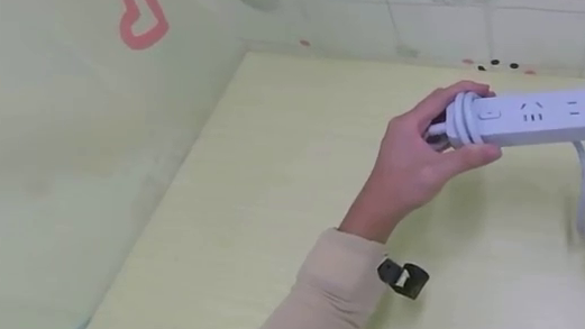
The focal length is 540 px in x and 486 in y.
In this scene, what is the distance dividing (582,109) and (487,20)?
0.785ft

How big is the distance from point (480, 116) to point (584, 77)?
30.2 centimetres

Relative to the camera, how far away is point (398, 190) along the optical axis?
0.440 meters

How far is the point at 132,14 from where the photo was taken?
1.988ft

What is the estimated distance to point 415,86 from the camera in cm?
70.3

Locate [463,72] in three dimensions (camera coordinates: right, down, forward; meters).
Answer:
(0.223, -0.135, 0.697)

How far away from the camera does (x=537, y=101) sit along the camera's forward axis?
0.421 meters

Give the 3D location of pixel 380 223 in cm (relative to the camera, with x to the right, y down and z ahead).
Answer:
(7.1, 5.5, 45.5)

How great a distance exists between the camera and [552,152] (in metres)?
0.589

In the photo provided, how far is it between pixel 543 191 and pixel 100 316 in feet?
1.624

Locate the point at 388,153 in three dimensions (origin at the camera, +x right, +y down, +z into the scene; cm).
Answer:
(7.6, -0.8, 44.7)

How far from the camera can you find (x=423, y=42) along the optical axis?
0.674m

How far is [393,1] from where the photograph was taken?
2.012 feet

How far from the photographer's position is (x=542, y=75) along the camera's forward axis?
2.138 ft

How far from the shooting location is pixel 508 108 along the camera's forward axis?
0.427m
